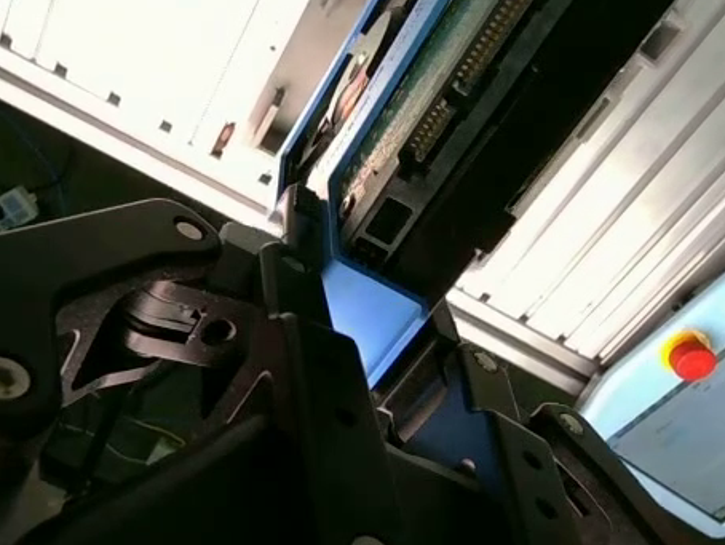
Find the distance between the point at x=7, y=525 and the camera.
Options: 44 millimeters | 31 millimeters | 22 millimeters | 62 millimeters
62 millimeters
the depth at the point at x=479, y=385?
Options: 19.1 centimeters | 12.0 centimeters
12.0 centimeters
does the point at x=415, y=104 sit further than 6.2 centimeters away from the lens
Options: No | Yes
Yes
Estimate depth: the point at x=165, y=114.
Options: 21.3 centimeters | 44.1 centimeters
44.1 centimeters
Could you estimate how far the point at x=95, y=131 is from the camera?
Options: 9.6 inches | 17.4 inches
17.4 inches
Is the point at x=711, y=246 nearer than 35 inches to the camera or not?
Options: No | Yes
Yes
